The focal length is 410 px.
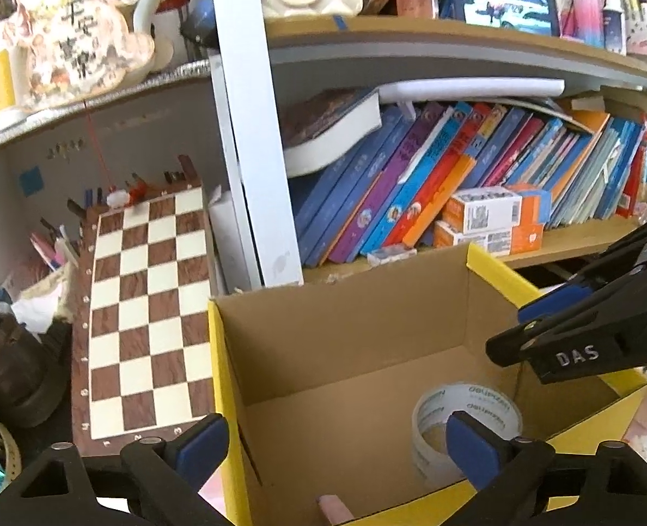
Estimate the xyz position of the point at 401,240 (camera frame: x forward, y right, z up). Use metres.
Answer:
(0.518, 0.099, 0.031)

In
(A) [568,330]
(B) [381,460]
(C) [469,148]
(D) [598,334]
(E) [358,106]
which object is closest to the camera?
(D) [598,334]

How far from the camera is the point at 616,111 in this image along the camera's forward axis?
1.976ft

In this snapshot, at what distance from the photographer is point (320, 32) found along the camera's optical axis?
0.337m

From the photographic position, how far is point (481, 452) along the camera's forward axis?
10.0cm

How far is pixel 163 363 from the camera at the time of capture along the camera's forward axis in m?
0.315

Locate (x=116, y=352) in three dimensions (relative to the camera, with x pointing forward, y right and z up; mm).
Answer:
(320, -184, -73)

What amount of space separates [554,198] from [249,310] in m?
0.467

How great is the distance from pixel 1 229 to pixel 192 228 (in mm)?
373

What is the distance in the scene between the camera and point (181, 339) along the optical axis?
12.91 inches

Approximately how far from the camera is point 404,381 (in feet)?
1.210

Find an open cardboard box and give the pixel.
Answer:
(224, 357)

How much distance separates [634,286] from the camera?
0.114 metres

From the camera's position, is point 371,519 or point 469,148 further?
point 469,148

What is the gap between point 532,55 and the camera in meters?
0.480

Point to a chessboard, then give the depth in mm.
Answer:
[147, 315], 342 mm

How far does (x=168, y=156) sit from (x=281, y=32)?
1.134 feet

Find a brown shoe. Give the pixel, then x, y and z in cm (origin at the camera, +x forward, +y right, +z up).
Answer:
(5, 363), at (25.7, -27.0, -7.2)

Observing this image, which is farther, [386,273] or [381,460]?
[386,273]

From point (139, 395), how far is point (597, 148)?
702mm
